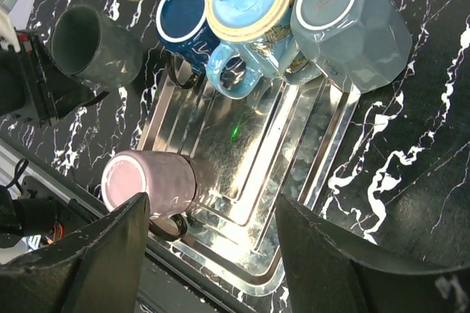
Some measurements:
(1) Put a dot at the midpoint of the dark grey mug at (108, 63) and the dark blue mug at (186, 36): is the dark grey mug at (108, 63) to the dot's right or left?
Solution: Left
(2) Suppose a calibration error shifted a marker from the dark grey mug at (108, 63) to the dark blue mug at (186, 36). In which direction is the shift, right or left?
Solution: Right
